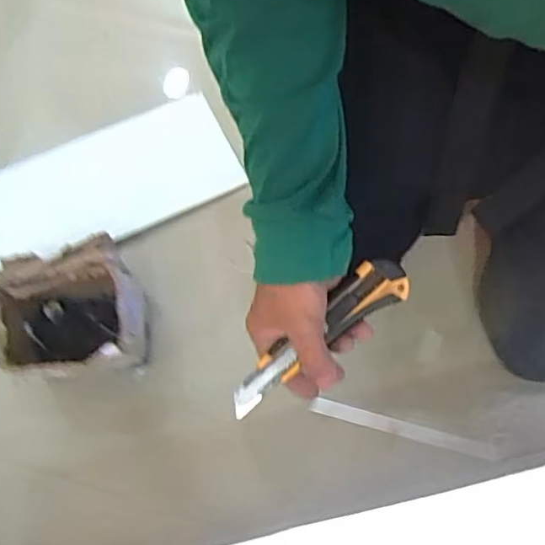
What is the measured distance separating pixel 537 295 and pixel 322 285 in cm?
26.3

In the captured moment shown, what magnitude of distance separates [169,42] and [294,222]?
1641 millimetres

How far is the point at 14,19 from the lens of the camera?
1708 mm

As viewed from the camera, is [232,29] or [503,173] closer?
[232,29]

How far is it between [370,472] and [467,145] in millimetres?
358

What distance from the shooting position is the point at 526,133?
1.575 feet

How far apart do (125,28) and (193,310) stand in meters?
1.318

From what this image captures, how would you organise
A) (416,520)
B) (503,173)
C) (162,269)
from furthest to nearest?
1. (162,269)
2. (503,173)
3. (416,520)

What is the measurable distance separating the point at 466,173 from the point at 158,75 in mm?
1515

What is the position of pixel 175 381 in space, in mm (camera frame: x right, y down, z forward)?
(-106, 125, 647)

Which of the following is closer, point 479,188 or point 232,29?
point 232,29

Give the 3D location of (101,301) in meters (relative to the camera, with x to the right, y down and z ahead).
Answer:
(-0.196, 0.039, 0.691)

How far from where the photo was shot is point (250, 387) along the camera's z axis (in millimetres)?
454

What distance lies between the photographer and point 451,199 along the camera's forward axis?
54.0 cm

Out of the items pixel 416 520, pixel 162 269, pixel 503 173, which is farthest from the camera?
pixel 162 269

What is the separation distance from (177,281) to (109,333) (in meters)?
0.099

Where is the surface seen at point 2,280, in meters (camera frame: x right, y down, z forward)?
(-0.269, 0.013, 0.605)

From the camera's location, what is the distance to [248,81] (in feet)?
1.326

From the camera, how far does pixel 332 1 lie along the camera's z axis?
0.411 meters

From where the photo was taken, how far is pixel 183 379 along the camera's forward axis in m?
0.649

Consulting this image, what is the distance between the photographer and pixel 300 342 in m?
0.411

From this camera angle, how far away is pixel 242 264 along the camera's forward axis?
72.6 cm
